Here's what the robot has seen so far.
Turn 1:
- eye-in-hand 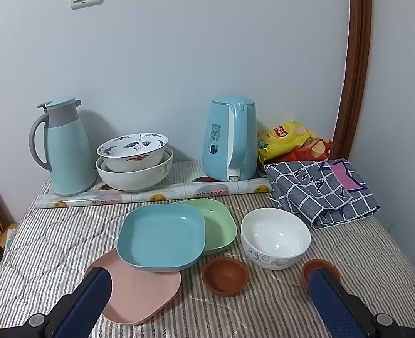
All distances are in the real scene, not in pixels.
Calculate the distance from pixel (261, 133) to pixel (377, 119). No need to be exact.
39 cm
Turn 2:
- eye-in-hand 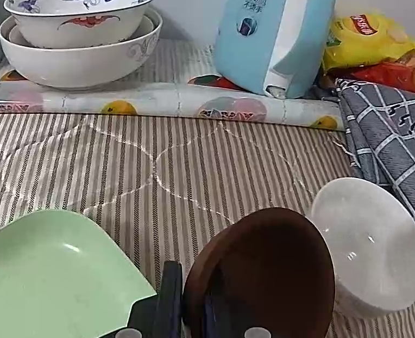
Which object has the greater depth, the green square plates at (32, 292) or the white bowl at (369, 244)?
The white bowl lies farther out.
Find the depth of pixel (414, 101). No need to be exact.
About 39 cm from the camera.
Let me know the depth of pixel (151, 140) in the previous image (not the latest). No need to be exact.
About 64 cm from the camera.
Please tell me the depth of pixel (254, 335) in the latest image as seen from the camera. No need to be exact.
It's 7 cm away.
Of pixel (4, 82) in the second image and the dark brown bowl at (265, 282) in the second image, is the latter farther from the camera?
No.
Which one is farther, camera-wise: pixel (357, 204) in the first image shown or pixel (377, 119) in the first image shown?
Pixel (377, 119) in the first image shown sits farther back.
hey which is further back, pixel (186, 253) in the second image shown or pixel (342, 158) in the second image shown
Pixel (342, 158) in the second image shown, I'd say.
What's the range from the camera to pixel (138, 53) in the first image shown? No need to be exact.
About 56 cm.
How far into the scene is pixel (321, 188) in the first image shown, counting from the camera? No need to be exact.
It's 53 cm away.
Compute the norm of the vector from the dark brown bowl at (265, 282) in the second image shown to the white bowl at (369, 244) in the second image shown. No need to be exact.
They're about 20 cm apart.
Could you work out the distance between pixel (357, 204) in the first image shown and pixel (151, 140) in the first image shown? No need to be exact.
My estimate is 57 cm.
